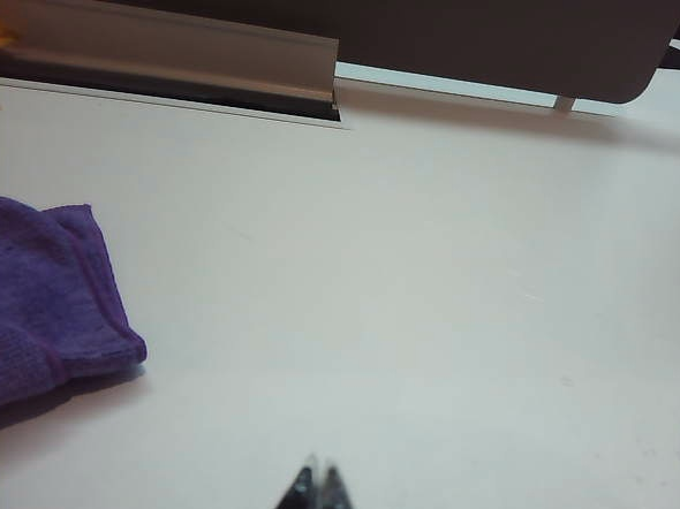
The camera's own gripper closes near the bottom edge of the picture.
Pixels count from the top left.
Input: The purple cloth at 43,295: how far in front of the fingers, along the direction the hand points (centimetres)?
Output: 16.3 centimetres.
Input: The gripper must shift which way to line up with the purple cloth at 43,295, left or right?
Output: Left.
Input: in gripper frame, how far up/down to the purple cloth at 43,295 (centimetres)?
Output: Down 5.8 centimetres.
